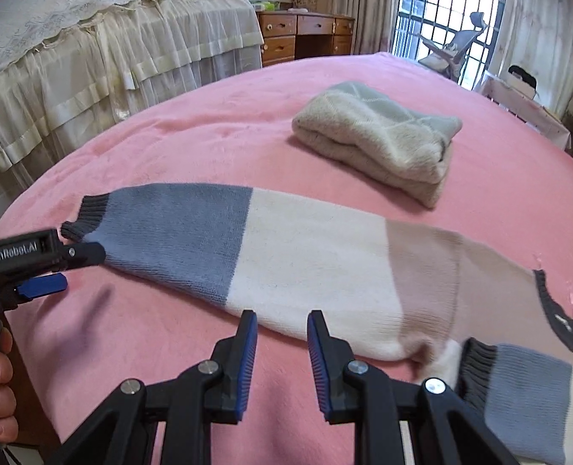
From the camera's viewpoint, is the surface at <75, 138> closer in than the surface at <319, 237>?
no
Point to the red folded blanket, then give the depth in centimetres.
not in view
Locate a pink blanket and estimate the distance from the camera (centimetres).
<196, 128>, 37.4 centimetres
